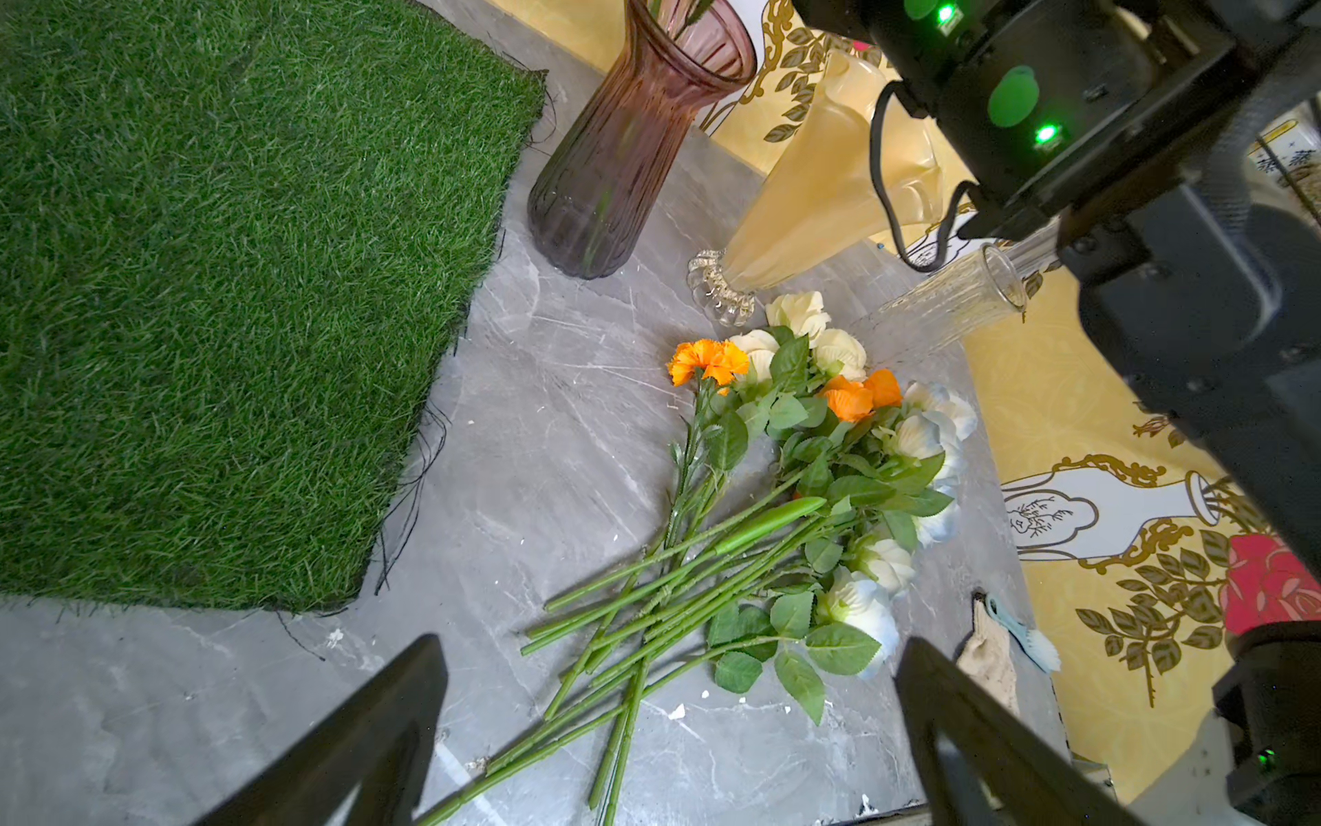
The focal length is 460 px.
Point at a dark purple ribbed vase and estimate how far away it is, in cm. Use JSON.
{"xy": [681, 64], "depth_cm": 27.3}
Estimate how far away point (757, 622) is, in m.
0.41
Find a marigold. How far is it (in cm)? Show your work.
Position in the image: (713, 356)
Opposite edges: (669, 363), (748, 361)
Apparent size = √((748 − 669)² + (363 − 361)²) = 79 px
Actual size ≈ 7.6 cm
Distance from the camera = focal length × actual size / apparent size = 460 × 7.6 / 79 = 44.3 cm
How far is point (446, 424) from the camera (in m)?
0.33
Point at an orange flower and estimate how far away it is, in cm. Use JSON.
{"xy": [846, 394], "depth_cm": 51.5}
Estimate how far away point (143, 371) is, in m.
0.25
